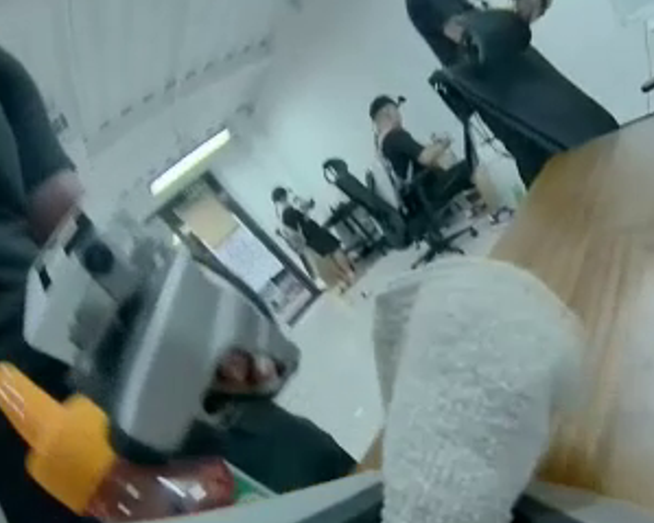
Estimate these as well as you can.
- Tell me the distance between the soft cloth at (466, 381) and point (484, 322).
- Close to 17mm.
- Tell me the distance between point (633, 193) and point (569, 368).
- Close to 277mm.
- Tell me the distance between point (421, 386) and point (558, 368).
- Close to 39mm.
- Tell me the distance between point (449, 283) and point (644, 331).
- Close to 146mm.
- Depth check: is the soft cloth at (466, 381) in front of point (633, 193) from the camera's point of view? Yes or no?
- Yes.
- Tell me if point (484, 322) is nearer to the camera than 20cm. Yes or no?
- Yes.
